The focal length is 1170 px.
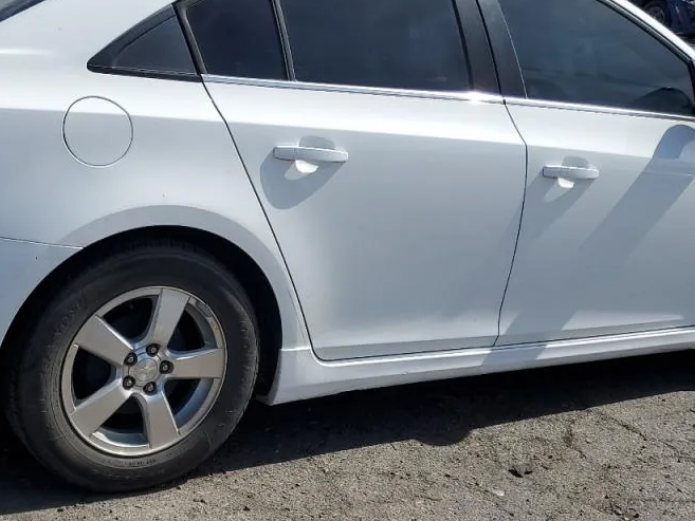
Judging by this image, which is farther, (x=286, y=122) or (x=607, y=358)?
(x=607, y=358)

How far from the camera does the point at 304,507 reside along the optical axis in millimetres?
3524

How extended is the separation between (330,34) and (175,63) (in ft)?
1.85

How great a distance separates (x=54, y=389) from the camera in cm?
319

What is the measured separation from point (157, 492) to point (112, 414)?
1.05 feet

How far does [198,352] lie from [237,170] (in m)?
0.55

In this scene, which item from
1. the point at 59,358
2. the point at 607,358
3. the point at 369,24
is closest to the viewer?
the point at 59,358

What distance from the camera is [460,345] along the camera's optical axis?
3.98 m

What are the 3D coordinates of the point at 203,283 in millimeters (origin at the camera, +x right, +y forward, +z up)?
(-413, 3330, -67)

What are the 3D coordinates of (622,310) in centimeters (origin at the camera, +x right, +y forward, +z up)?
(100, 434, -18)

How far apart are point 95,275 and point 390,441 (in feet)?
4.48

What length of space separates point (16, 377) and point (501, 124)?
177 cm

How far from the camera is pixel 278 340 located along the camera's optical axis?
3570 millimetres

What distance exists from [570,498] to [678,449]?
66 centimetres

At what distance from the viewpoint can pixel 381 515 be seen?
11.5ft

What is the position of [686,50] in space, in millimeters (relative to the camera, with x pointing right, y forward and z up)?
(1281, 4491, 800)

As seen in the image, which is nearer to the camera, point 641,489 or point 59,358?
point 59,358

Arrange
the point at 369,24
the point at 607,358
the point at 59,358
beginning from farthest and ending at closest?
the point at 607,358 > the point at 369,24 > the point at 59,358

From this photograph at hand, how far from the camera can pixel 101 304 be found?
319cm

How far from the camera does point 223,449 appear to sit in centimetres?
388

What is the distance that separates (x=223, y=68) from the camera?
3.42 m

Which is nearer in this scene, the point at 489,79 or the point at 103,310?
the point at 103,310

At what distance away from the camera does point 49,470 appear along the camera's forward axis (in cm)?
333
